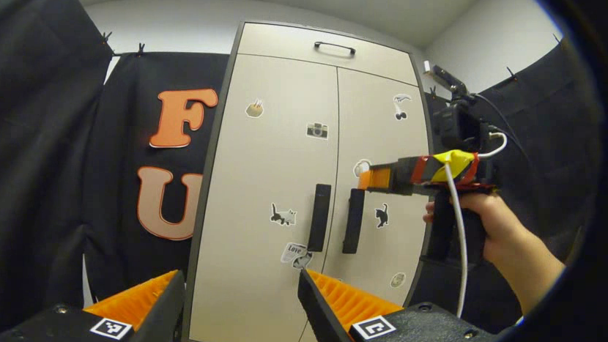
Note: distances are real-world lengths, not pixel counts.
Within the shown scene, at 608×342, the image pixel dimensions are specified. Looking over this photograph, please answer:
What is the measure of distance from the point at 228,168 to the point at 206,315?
367 mm

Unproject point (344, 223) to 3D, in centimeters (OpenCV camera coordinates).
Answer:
(8.9, 12.4, 48.0)

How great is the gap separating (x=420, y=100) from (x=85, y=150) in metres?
1.187

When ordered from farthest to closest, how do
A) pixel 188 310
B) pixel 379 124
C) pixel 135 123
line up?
pixel 135 123 → pixel 379 124 → pixel 188 310

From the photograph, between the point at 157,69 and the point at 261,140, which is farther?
the point at 157,69

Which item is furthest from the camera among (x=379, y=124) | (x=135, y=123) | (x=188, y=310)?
(x=135, y=123)

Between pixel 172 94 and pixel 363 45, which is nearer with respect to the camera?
pixel 363 45

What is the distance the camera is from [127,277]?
69.0 cm

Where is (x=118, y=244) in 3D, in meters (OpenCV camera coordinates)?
(-0.733, 0.368, 0.696)

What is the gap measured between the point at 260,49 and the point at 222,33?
1304 mm

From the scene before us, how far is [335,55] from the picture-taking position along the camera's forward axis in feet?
1.868

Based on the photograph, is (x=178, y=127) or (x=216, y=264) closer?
(x=216, y=264)

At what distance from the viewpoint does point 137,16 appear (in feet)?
4.056

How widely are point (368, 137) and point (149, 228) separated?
870 millimetres

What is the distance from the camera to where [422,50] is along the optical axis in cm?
213.3

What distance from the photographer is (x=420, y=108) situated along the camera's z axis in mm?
574

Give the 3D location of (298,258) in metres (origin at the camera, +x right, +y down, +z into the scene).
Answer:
(-0.003, 0.202, 0.448)

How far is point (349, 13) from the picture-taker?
1.813 meters

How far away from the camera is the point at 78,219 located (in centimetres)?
56.6

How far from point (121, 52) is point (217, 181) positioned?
112.7cm

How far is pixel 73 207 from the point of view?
0.539 metres

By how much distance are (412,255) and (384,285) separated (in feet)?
0.343

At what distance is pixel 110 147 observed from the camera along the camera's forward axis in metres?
0.698
